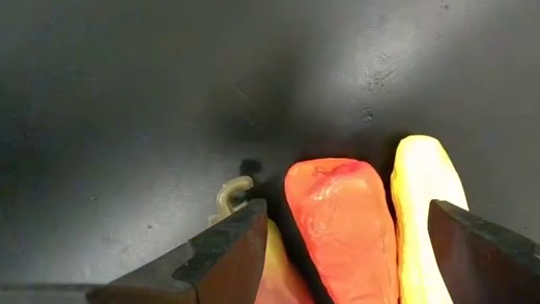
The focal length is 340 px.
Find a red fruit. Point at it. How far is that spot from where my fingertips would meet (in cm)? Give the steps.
Where the fingertips would meet: pixel (350, 213), depth ≈ 11.0 cm
Red fruit: pixel (333, 186), depth ≈ 11.3 cm
Forward = object depth − fingertip depth = 11.3 − 11.0 = 0.3 cm
Right of the fingertips ≈ -0.5 cm
Down from the fingertips ≈ -0.8 cm
Straight-line distance = √(forward² + right² + down²) = √(0.3² + (-0.5)² + (-0.8)²) = 1.0 cm
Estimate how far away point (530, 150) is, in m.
0.152
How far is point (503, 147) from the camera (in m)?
0.151
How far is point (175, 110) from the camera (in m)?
0.136
